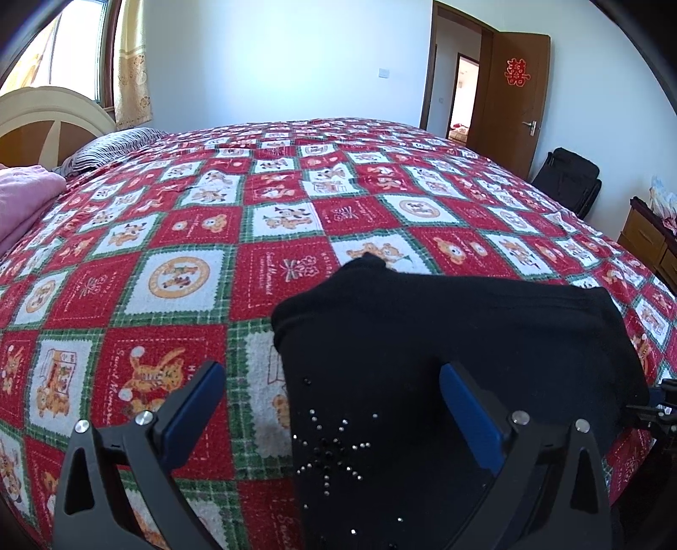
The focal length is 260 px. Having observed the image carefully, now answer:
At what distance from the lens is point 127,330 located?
135mm

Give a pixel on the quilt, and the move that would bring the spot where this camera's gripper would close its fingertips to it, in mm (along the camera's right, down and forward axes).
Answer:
[211,237], offset (-114, -84, 97)

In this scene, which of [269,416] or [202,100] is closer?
[269,416]

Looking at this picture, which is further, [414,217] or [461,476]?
[414,217]

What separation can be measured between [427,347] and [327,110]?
2346mm

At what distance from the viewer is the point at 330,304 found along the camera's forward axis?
132mm

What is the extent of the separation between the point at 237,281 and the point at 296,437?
0.408 feet

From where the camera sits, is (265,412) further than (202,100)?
No

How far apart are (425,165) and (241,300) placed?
0.497 meters

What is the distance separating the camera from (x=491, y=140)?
2.017 m

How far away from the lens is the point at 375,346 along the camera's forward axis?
117mm

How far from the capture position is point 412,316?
129 millimetres

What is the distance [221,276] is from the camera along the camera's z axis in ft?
0.618

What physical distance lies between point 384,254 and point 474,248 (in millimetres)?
106

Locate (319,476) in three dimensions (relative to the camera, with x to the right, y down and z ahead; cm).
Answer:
(-0.4, 7.7, 8.6)

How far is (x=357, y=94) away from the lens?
5.885ft

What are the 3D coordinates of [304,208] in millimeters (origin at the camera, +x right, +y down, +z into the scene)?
(-30, -94, 293)

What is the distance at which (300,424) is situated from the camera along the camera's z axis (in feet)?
0.332
